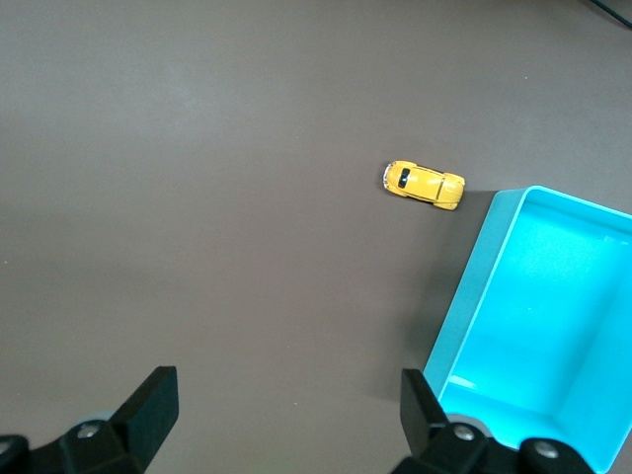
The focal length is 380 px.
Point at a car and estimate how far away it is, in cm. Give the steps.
Position in the image: (423, 185)
Edges: (384, 173), (461, 195)
Span in pixels = sqrt((461 - 384)**2 + (195 - 173)**2) = 80 px
Real span ~ 10.7 cm
Distance from the camera = focal length * real span / span in pixels = 380 * 10.7 / 80 = 50.8 cm
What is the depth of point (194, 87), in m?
0.525
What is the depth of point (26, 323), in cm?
59.6
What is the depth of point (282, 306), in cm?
57.5
